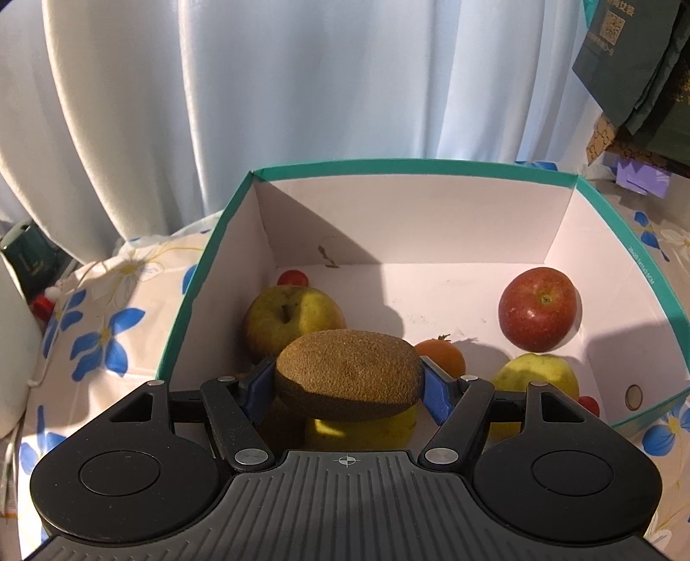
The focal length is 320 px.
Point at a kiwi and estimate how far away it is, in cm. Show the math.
Position in the image: (349, 374)
Edges: (274, 375), (421, 375)
Span in the image = 421 - 274 = 147 px
Physical span ~ 5.8 cm
Depth = focal length * physical span / span in the image = 320 * 5.8 / 147 = 12.6 cm
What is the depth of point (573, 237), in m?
0.24
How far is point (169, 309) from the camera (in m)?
0.28
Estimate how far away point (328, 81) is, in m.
0.33
